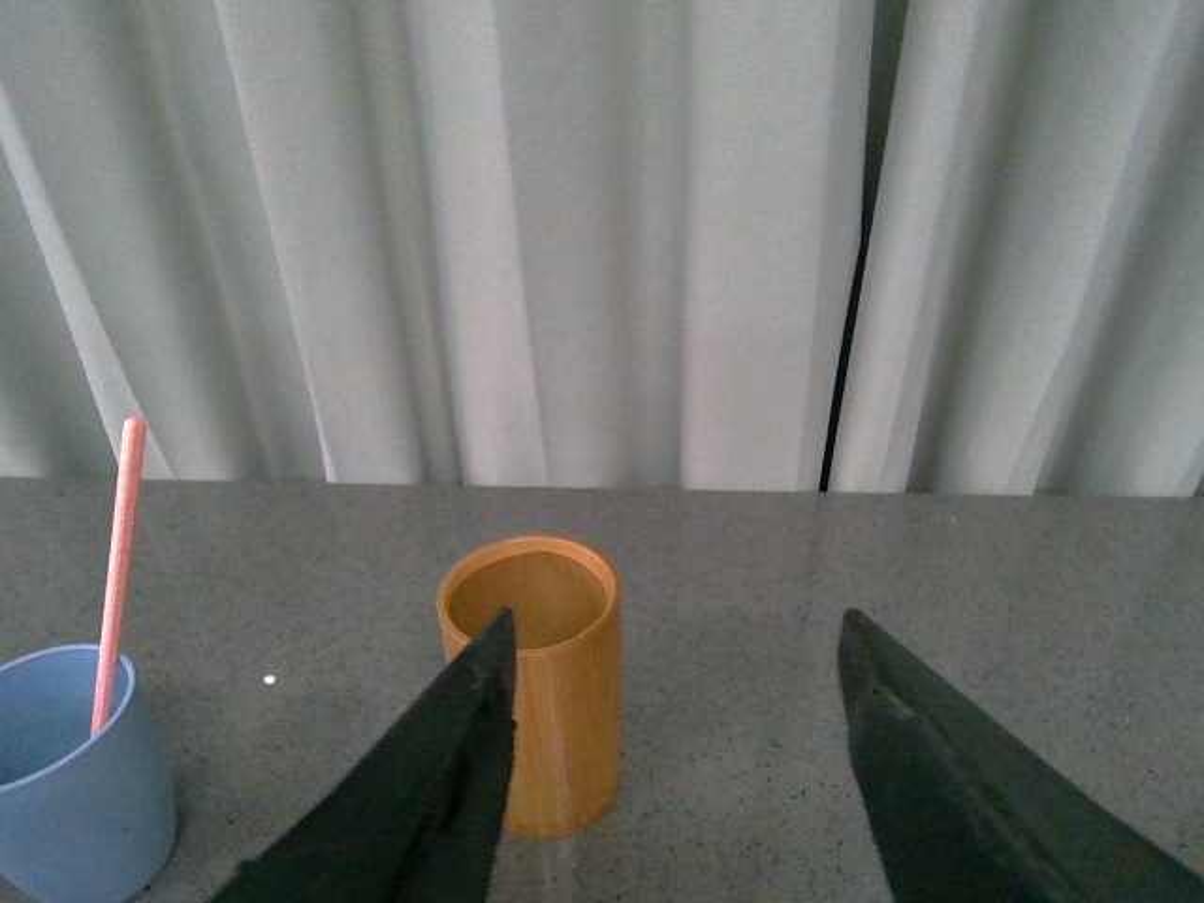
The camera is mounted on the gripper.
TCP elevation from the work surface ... 0.273 metres.
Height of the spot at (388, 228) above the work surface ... 0.217 metres.
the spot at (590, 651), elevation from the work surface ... 0.122 metres.
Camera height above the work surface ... 0.343 metres.
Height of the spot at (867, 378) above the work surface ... 0.105 metres.
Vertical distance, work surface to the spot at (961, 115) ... 0.296 metres.
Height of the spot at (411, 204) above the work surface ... 0.232 metres.
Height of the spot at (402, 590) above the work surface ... 0.000 metres.
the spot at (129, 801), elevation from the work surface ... 0.059 metres.
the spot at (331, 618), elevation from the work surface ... 0.000 metres.
